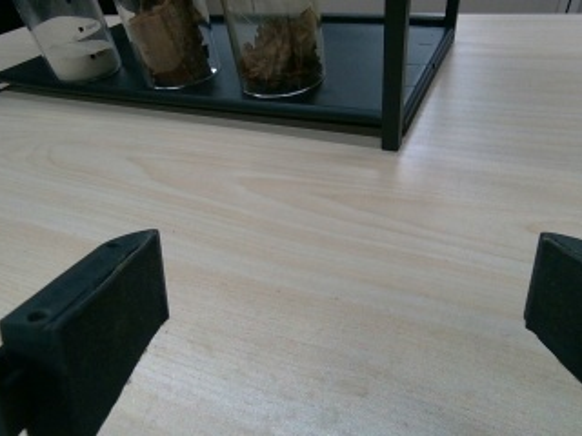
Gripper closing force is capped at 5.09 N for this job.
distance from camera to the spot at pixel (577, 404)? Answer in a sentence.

The scene depth at the spot at pixel (577, 404) is 11.4 cm.

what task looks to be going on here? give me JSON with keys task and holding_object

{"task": "unclear, gripper is open over an empty stretch of surface", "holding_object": false}

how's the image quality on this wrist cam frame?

It's usable but a bit soft and grainy, with fairly even indoor light.

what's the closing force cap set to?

The closing force cap is 5.09 N.

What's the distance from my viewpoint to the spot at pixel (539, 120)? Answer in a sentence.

The spot at pixel (539, 120) sits 23.6 cm from the camera.

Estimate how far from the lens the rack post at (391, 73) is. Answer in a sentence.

The distance from the camera to the rack post at (391, 73) is 20.0 cm.

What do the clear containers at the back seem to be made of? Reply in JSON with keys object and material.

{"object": "clear containers", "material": "glass or clear plastic"}

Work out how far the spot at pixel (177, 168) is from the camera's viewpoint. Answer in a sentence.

In camera coordinates, the spot at pixel (177, 168) has a depth of 24.4 cm.

